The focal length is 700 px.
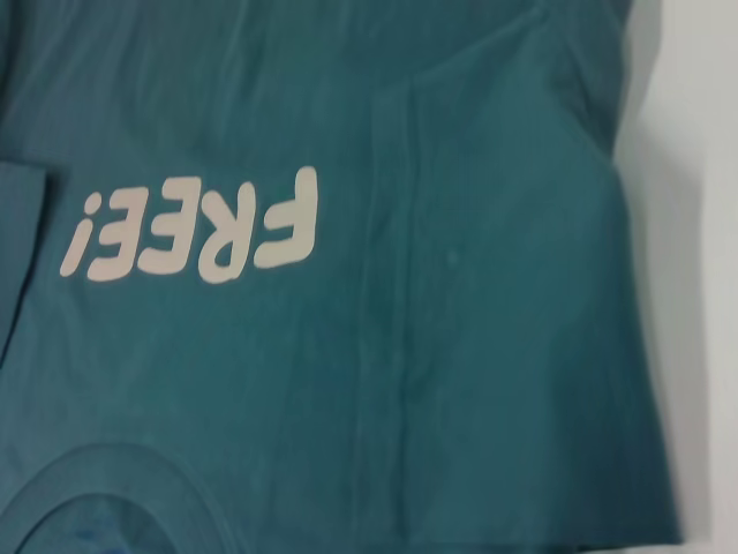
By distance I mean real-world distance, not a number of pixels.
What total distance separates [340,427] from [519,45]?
6.77 inches

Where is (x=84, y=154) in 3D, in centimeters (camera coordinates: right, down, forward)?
(-17.8, -7.6, 43.0)

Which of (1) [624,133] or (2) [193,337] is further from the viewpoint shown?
(2) [193,337]

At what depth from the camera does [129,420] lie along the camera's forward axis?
13.46 inches

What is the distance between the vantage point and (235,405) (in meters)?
0.311

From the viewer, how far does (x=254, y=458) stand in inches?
11.70

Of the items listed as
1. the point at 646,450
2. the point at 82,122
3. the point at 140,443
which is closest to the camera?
the point at 646,450

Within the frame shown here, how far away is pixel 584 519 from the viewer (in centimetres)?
22.0

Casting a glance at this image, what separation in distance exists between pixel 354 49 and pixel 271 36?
60mm

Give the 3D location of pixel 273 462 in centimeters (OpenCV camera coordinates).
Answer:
(-4.2, 7.6, 29.1)

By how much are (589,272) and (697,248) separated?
0.036 metres

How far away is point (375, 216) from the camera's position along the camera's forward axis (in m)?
0.303

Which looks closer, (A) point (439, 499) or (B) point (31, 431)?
(A) point (439, 499)

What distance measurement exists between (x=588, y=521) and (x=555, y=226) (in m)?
0.099

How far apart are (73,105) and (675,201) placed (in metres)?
0.373

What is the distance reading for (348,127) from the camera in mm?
327

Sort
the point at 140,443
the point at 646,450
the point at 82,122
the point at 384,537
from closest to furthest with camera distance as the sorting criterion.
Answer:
1. the point at 646,450
2. the point at 384,537
3. the point at 140,443
4. the point at 82,122

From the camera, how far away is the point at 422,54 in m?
0.317

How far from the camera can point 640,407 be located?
220 mm

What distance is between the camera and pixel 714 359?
223 millimetres

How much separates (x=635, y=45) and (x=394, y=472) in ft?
0.609

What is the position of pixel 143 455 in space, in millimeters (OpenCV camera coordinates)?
(-109, 82, 330)

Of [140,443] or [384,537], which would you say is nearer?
[384,537]
